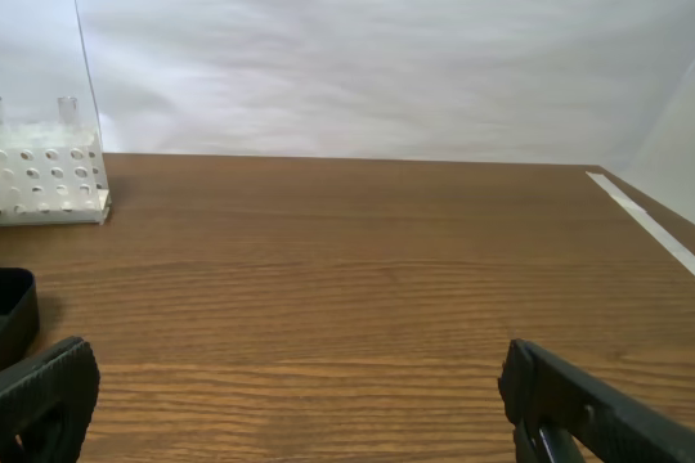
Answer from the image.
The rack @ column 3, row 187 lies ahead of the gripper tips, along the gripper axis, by 282 mm.
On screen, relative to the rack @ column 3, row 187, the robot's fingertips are lower.
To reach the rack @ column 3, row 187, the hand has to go left.
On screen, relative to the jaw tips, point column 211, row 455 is lower.
